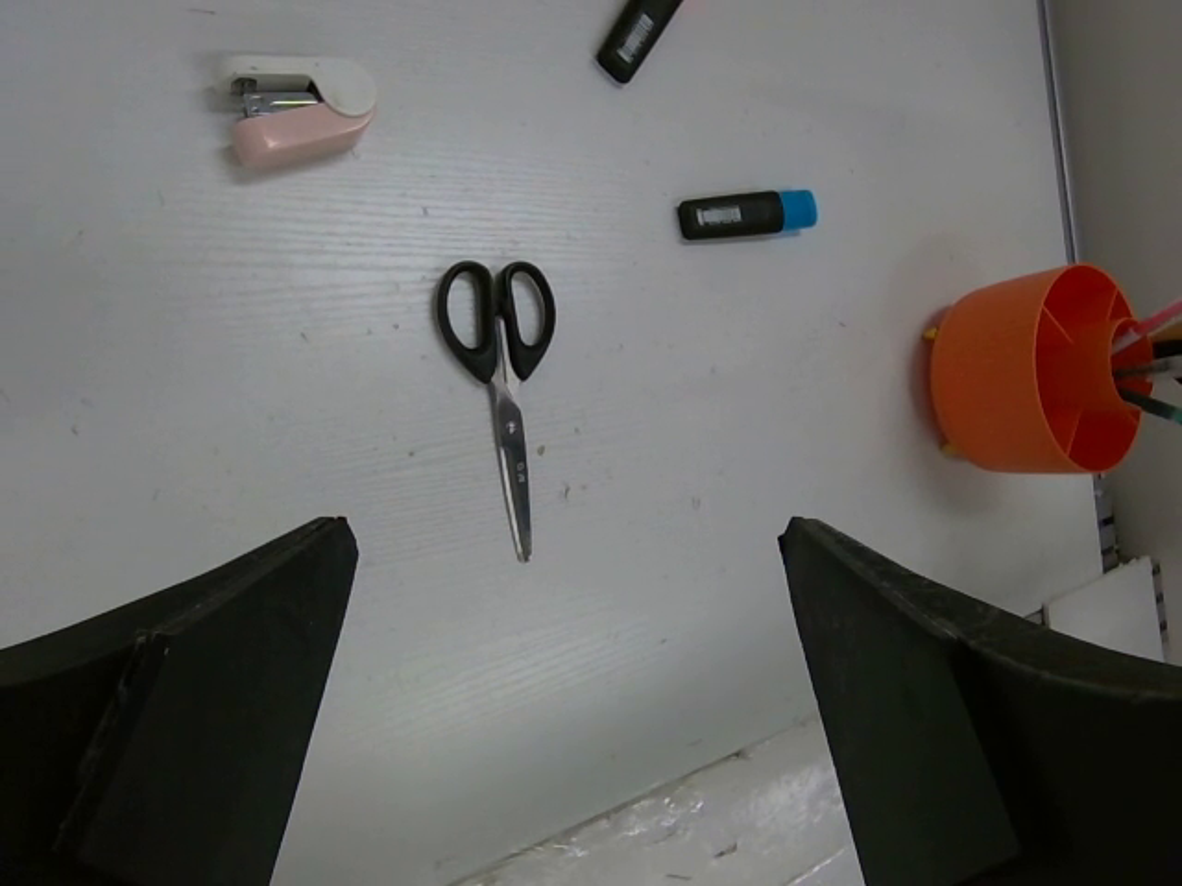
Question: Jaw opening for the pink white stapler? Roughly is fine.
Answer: 2 inches

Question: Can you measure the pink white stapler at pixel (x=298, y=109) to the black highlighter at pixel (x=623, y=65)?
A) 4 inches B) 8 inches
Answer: B

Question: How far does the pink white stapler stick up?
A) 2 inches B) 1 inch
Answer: B

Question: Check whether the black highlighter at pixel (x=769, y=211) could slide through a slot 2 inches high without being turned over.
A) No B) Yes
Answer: B

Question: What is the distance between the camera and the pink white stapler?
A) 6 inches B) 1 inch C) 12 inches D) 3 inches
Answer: C

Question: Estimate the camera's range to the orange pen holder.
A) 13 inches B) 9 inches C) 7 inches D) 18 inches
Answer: D

